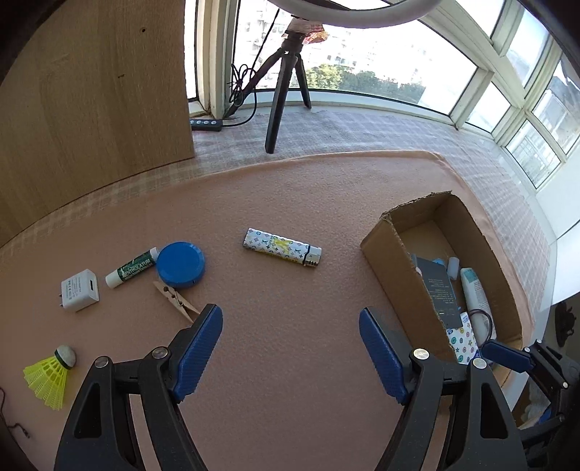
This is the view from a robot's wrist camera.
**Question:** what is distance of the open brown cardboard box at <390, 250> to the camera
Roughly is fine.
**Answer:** Close to 21 cm.

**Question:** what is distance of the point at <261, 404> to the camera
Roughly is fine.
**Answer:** Close to 16 cm.

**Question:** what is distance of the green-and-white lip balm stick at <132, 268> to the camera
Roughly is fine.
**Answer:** Close to 19 cm.

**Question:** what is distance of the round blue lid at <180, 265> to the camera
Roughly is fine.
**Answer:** Close to 20 cm.

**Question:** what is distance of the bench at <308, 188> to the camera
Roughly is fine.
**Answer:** Close to 29 cm.

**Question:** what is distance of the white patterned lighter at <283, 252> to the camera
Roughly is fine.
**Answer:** Close to 23 cm.

